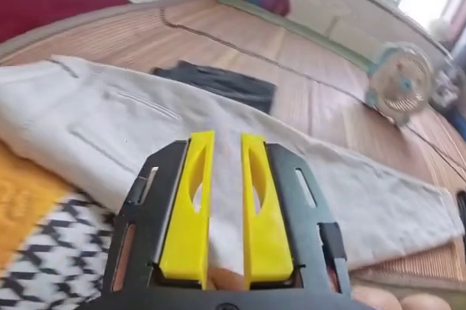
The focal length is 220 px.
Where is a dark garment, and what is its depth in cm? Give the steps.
Pixel: (255, 93)
Edge pixels: (175, 66), (272, 99)
Apparent span = sqrt((272 - 175)^2 + (99 - 66)^2) = 102 px
Actual span ≈ 26.6 cm
Depth = focal length * actual span / apparent span = 220 * 26.6 / 102 = 57.4 cm
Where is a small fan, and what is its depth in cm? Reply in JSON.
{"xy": [400, 87], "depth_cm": 79.2}
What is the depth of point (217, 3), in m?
1.437
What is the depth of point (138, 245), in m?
0.067
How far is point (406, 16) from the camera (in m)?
1.405
